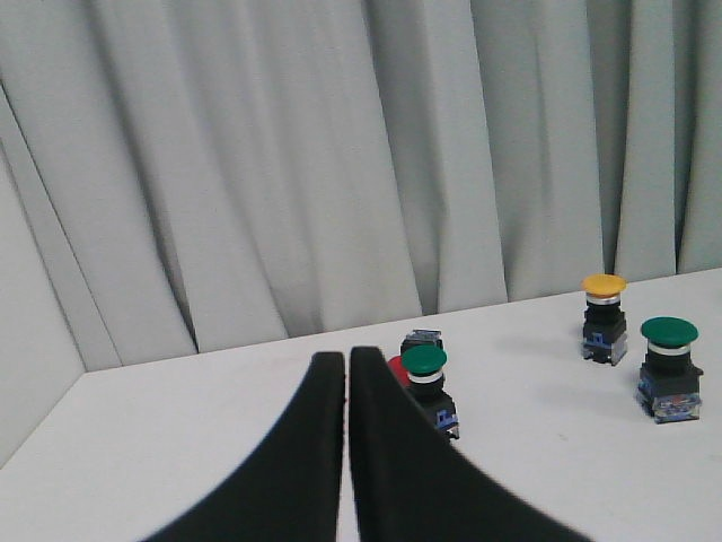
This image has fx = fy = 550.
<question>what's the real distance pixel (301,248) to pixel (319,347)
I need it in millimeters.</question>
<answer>Approximately 118 millimeters</answer>
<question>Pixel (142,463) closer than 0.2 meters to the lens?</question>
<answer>No</answer>
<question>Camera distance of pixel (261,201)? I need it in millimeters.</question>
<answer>Approximately 637 millimeters</answer>
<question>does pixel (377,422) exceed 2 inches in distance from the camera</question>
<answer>Yes</answer>
